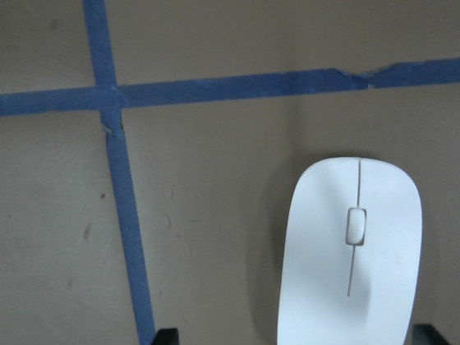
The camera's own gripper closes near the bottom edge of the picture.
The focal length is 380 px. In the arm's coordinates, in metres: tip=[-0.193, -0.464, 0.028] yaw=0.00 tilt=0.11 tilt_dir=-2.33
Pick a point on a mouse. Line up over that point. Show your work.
Mouse: pixel (353, 237)
Where the gripper would land: (292, 318)
Offset right in the image ≈ 0.026 m
Offset up in the image ≈ 0.039 m
Image right, in the arm's axes = (cos(yaw), sin(yaw)) = (cos(0.00), sin(0.00)) = (1.000, 0.000)
Image up, in the arm's axes = (-sin(yaw), cos(yaw)) = (0.000, 1.000)
Move = offset right * image right + offset up * image up = 0.026 * (1.000, 0.000) + 0.039 * (0.000, 1.000) = (0.026, 0.039) m
Goal = tip + move = (-0.193, -0.464) + (0.026, 0.039) = (-0.167, -0.425) m
Length of the move = sqrt(0.026^2 + 0.039^2) = 0.047 m
Lined up to begin with (within 0.02 m)? 0.047 >= 0.02, so no
